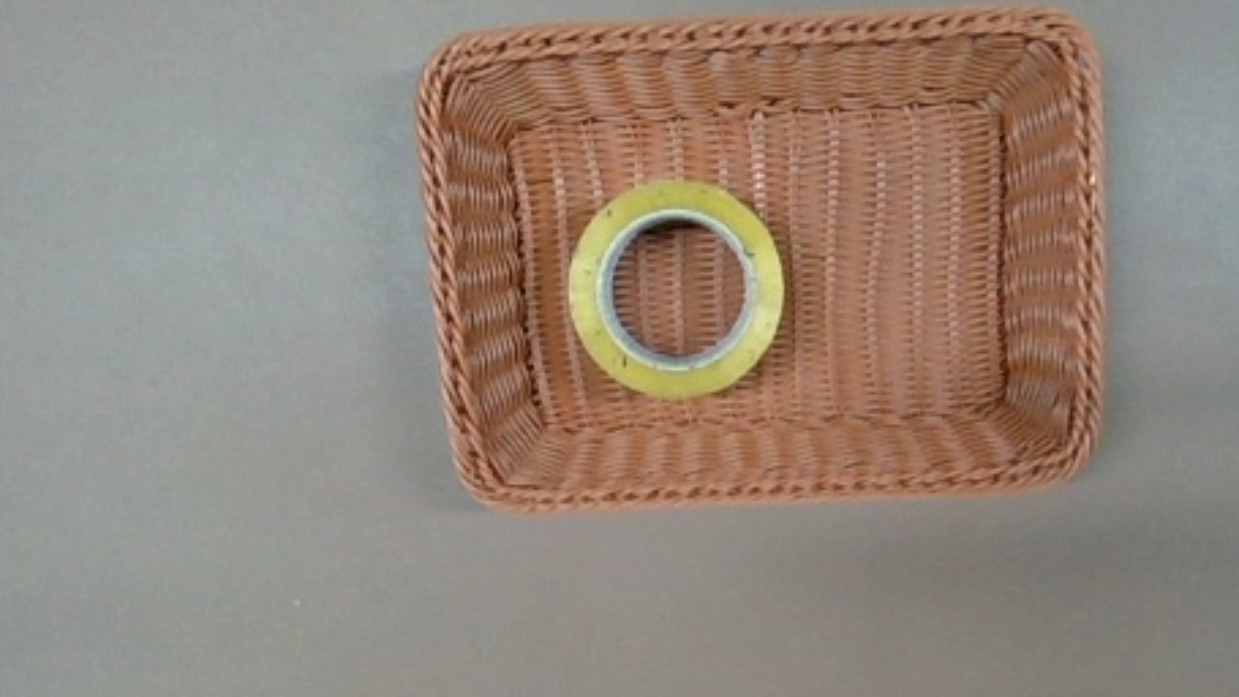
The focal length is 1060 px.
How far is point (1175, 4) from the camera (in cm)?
57.9
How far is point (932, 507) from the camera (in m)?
0.63
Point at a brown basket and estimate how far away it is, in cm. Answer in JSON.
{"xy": [916, 148], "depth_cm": 58.7}
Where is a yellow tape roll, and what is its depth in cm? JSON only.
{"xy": [649, 208], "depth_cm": 53.9}
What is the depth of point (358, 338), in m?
0.61
